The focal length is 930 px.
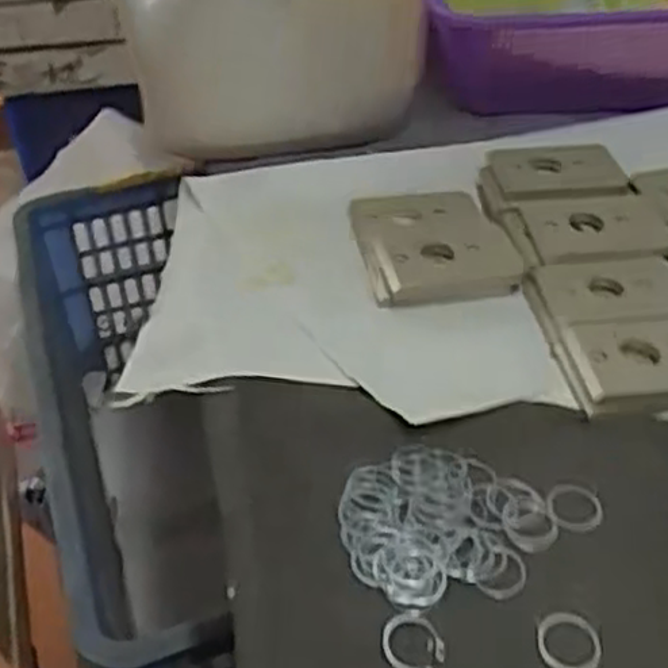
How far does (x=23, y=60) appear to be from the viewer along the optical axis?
1606 mm

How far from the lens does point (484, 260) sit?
20.55 inches

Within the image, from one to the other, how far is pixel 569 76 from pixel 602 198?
142 mm

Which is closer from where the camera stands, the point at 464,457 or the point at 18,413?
the point at 464,457

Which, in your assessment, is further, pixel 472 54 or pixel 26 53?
pixel 26 53

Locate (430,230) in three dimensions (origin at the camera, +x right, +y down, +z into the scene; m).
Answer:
(0.057, -0.061, 0.542)

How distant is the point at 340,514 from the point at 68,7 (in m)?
1.400

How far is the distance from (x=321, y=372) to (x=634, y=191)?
0.220 m

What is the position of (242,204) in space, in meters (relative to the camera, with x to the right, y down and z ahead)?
(-0.058, -0.083, 0.590)

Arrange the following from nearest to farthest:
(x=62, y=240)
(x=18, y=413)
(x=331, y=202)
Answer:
(x=331, y=202) → (x=62, y=240) → (x=18, y=413)

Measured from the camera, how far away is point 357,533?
400mm

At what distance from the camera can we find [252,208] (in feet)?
1.925

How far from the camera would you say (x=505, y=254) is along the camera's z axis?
52.2 centimetres

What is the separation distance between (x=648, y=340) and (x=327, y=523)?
0.619 feet

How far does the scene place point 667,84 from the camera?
0.649 metres

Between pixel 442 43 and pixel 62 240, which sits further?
pixel 62 240

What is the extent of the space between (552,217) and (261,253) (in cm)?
17.0

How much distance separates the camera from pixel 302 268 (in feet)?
1.740

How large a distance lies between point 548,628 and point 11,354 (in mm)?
773

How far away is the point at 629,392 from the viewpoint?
0.451 m

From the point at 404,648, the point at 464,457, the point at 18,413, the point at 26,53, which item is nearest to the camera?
the point at 404,648

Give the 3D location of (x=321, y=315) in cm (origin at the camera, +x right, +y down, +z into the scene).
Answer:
(-0.7, -1.0, 50.3)

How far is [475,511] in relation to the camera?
0.411 meters
